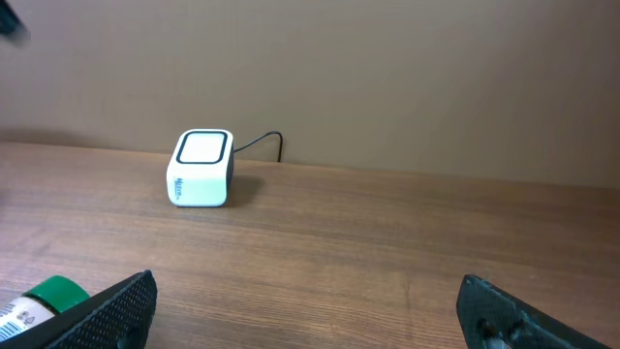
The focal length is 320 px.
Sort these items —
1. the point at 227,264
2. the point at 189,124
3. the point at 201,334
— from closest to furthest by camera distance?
1. the point at 201,334
2. the point at 227,264
3. the point at 189,124

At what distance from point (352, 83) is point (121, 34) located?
1.442 ft

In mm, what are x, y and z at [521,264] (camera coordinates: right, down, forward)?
(268, 113, 388)

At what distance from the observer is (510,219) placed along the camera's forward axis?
47.8 centimetres

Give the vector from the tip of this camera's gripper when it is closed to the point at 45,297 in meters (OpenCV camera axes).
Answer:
(-0.201, 0.060, 0.145)

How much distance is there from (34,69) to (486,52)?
0.866 metres

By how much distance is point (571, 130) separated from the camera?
0.546 metres

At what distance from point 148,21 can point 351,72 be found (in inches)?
14.85

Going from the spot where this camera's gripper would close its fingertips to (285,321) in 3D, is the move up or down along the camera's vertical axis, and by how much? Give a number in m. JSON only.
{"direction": "down", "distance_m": 0.108}

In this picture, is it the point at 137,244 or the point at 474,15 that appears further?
the point at 474,15

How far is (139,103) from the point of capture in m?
0.641

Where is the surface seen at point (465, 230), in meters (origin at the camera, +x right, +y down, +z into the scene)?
(0.229, 0.082, 0.451)

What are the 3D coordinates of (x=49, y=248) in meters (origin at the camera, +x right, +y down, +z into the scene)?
(-0.322, 0.094, 0.389)

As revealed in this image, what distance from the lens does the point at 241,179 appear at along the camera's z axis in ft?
1.882

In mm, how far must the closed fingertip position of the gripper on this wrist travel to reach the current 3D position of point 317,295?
258

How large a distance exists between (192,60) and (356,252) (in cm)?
45.6

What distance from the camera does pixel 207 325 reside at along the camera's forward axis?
297 mm

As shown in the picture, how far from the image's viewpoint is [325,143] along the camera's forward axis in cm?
62.1

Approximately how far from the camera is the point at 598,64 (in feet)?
1.633

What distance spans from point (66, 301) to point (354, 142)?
0.490m

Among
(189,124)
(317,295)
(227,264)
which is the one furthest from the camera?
(189,124)

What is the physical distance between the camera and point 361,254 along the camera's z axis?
0.397 m

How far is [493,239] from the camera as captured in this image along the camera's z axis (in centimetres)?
43.1

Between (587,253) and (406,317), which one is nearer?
(406,317)

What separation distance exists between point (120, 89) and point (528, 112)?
77.2 centimetres

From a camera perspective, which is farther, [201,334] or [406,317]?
[406,317]

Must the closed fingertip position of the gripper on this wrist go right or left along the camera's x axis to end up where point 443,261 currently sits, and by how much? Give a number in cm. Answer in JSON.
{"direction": "right", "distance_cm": 17.0}
